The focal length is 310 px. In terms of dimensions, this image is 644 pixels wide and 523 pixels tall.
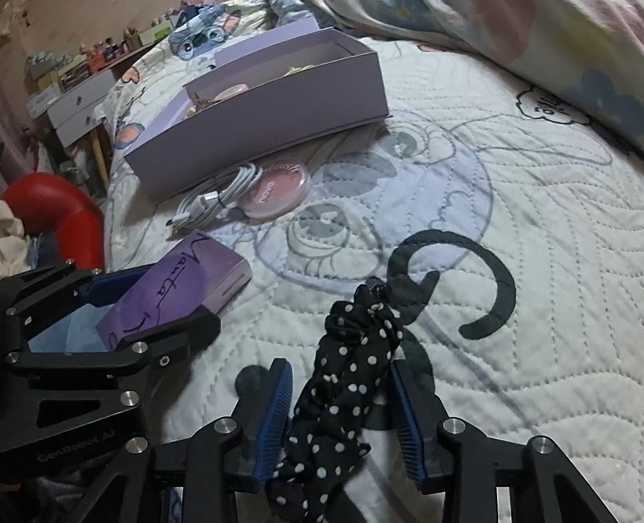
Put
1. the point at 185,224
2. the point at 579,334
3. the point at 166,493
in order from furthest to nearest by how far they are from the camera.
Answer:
the point at 185,224, the point at 579,334, the point at 166,493

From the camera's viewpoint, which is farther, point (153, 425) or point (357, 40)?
point (357, 40)

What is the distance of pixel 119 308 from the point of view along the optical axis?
142mm

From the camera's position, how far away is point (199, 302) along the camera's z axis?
0.466 feet

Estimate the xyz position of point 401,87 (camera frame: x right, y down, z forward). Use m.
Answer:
(0.078, -0.180, 0.270)

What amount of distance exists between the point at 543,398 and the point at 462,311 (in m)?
0.056

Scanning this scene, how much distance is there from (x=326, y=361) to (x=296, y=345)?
2.8 cm

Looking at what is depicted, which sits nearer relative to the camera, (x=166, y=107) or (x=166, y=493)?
(x=166, y=493)

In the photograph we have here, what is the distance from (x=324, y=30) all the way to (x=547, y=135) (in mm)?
305

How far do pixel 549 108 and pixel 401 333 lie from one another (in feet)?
0.974

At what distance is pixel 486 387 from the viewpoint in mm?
104

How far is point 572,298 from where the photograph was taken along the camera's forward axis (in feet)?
0.380

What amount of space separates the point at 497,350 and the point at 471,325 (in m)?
0.017

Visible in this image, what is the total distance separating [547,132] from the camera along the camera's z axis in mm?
194

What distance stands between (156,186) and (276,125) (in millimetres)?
118

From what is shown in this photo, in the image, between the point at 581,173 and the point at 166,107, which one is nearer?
the point at 581,173

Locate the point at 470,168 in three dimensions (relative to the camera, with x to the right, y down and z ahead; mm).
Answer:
(102, -67, 190)

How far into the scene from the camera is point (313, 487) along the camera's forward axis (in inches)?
3.12

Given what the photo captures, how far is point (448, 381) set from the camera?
0.110 meters

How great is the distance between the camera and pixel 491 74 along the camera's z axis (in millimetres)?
276

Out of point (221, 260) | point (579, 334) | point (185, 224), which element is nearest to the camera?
point (579, 334)

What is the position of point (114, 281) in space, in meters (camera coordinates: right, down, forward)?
(-0.119, 0.009, 0.147)

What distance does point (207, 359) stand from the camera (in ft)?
0.450
